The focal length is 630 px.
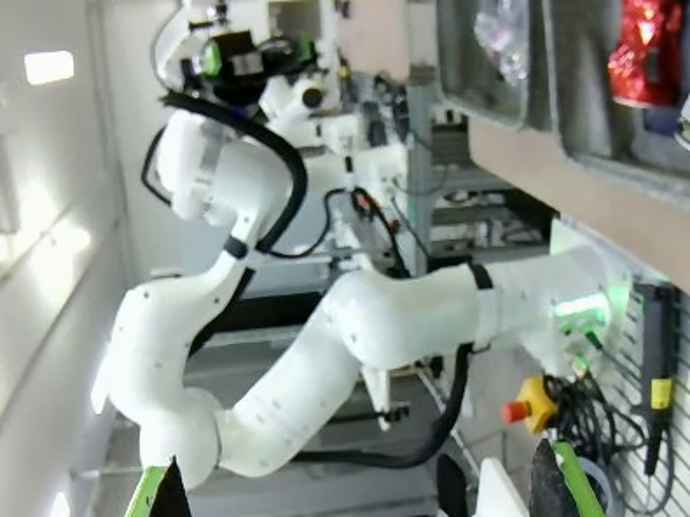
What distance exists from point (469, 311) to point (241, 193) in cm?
34.1

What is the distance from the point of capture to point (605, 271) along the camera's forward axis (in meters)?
0.881

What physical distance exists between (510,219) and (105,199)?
3.839 m

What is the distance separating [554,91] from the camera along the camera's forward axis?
0.532 meters

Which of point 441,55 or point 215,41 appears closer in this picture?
point 215,41

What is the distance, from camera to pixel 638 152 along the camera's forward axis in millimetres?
528

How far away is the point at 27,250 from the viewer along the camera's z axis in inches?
128.82

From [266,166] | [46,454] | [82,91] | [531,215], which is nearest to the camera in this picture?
[266,166]

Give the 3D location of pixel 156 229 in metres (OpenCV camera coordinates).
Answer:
(-1.730, -0.277, 5.722)

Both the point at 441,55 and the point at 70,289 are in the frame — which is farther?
the point at 70,289

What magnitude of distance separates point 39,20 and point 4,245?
176.4 centimetres

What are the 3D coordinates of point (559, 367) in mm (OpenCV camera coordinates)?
(327, 162, 926)

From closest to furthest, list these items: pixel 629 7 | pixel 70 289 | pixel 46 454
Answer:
1. pixel 629 7
2. pixel 46 454
3. pixel 70 289

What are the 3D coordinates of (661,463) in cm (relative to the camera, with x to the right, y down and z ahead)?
(42.9, 27.0, 76.1)

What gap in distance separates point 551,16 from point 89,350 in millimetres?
4230

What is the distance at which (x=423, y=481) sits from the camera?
389.0 centimetres

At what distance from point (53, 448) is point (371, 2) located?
2.825m

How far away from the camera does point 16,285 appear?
3116 millimetres

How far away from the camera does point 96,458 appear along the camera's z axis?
381.1 cm

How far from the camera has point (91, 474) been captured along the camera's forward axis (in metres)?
3.588

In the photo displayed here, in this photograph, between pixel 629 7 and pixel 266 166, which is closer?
pixel 629 7

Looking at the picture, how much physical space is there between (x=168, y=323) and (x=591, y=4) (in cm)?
60.6

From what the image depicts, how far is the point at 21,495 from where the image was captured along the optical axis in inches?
107.09
